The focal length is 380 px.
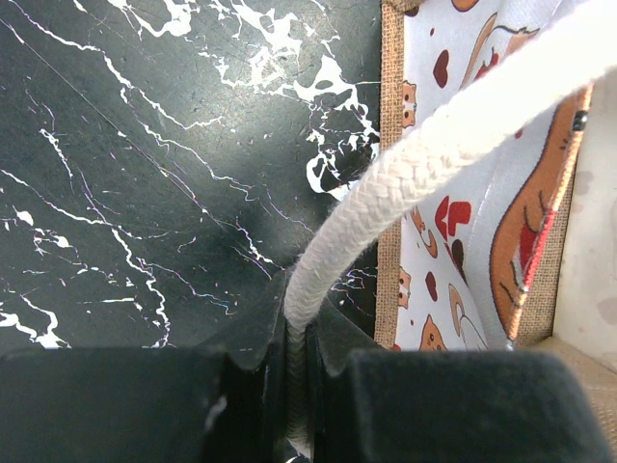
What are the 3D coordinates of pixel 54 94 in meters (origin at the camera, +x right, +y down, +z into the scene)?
(-0.126, -0.072, 0.191)

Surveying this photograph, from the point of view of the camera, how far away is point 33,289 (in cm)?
21.1

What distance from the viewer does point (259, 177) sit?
0.702 ft

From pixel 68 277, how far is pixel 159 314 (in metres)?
0.054

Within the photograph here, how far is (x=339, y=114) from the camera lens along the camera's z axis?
0.696 feet

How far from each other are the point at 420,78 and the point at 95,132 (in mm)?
170

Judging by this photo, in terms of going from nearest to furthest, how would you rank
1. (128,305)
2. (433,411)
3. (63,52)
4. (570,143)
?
(433,411) < (570,143) < (63,52) < (128,305)

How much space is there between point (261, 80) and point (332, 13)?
51 mm

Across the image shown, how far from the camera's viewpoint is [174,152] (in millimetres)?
205

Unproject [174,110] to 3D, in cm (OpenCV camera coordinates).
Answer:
(-6.7, -6.6, 20.0)

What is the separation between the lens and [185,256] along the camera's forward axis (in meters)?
0.218

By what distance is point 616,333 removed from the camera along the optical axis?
7.85 inches

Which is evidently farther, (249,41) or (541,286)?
(541,286)

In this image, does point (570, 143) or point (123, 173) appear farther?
point (123, 173)

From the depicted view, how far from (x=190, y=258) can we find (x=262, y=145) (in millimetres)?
77

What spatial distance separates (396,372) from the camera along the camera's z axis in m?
0.034

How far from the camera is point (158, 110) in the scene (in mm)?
199

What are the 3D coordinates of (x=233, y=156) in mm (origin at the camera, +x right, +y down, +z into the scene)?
(-37, -43, 210)

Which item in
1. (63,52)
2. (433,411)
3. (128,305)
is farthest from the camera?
(128,305)

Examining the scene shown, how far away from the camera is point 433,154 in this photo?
0.071 m

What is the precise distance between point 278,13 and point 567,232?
0.690 feet
